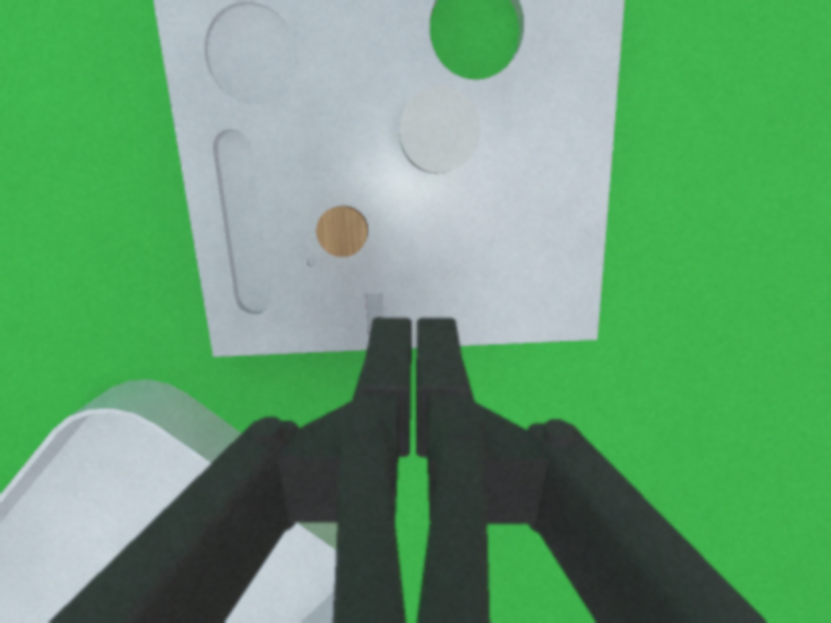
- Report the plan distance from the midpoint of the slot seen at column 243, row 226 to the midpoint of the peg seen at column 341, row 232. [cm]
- 5.0cm
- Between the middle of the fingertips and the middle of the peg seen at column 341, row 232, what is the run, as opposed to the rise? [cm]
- 3.6cm
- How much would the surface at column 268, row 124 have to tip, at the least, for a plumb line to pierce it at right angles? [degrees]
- 0°
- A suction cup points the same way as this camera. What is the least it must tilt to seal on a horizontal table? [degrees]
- 16°
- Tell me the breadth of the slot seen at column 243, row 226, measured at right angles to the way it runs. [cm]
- 1.8cm
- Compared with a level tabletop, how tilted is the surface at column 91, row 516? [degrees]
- 0°
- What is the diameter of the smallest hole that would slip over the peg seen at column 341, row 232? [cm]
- 2.4cm
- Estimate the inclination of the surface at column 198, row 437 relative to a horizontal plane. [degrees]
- 90°
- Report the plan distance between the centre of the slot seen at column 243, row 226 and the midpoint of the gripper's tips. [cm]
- 8.3cm
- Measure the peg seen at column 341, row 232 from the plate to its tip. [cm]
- 1.3cm
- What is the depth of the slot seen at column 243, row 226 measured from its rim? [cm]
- 0.6cm
